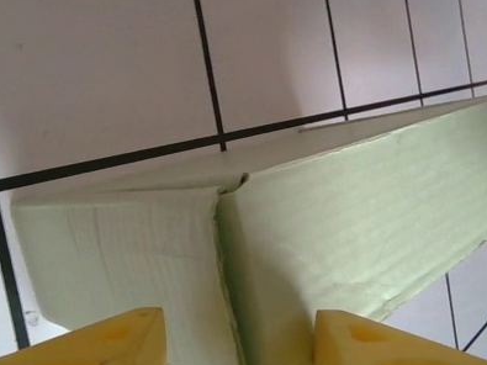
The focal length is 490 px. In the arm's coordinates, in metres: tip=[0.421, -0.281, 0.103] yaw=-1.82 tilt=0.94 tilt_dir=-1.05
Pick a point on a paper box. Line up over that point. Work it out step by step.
Paper box: pixel (349, 215)
Spot straight below the gripper: (238, 333)
Error right in the picture: about 0.023 m
Error up in the picture: about 0.022 m
Picture right, in the arm's axes = (cos(yaw), sin(yaw)) = (cos(-1.82), sin(-1.82)) = (-0.247, -0.969)
Picture up, in the arm's axes = (-sin(yaw), cos(yaw)) = (0.969, -0.247)
Move = error right * picture right + error up * picture up = 0.023 * (-0.247, -0.969) + 0.022 * (0.969, -0.247) = (0.016, -0.028) m
New position = tip + move = (0.421, -0.281) + (0.016, -0.028) = (0.437, -0.309) m
Distance to move = sqrt(0.016^2 + (-0.028)^2) = 0.032 m
Lined up before the move (within 0.02 m)? 0.032 >= 0.02, so no
